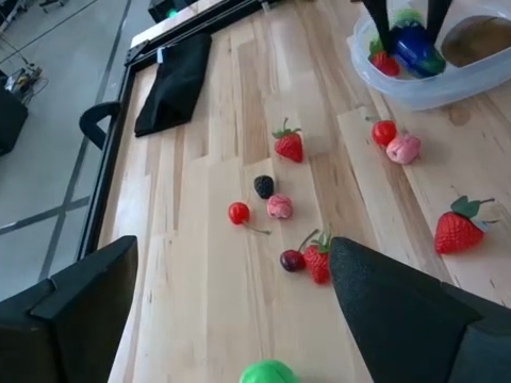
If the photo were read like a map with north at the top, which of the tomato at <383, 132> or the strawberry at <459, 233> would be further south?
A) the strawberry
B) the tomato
A
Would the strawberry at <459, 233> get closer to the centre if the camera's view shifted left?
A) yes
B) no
B
